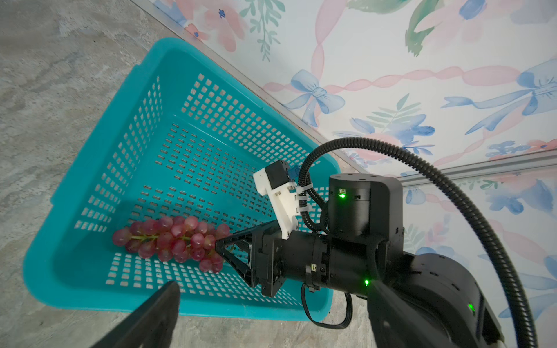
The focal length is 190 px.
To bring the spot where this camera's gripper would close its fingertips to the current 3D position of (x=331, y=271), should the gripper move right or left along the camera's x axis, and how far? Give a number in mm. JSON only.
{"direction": "right", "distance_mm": 56}

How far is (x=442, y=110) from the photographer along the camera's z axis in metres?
0.435

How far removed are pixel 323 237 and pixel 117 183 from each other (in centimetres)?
23.2

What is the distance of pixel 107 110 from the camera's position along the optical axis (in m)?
0.174

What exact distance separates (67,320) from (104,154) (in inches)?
7.21

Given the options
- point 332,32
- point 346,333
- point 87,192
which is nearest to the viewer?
point 87,192

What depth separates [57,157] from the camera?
0.729ft

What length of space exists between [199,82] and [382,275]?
0.965ft

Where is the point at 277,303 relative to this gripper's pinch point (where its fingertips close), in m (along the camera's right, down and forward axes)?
(0.004, 0.108, 0.166)

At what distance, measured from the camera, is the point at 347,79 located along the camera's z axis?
40.8 centimetres

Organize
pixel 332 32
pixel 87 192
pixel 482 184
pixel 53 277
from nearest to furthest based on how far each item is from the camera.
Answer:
1. pixel 53 277
2. pixel 87 192
3. pixel 332 32
4. pixel 482 184

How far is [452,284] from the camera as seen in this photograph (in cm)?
15.9

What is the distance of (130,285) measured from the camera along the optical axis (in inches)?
6.85

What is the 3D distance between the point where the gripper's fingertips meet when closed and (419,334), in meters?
0.057

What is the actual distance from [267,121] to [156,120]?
15.6 centimetres

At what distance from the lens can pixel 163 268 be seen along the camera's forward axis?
0.234 meters

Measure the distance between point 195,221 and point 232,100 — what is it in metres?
0.171

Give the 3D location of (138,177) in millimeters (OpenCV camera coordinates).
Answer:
(-182, 0, 262)

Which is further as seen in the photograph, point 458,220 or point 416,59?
point 458,220

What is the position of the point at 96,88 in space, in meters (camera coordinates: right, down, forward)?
(-0.233, -0.109, 0.255)

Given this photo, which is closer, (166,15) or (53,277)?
(53,277)

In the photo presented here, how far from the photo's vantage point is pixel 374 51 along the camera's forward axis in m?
0.350

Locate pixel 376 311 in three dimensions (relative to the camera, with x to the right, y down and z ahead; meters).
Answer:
(0.045, 0.055, 0.085)

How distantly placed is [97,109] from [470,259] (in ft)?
2.864

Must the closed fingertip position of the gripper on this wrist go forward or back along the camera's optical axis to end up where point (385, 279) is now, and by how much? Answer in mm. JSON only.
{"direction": "forward", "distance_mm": 73}

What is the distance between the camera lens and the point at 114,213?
23.5 cm

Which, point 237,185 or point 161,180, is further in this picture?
point 237,185
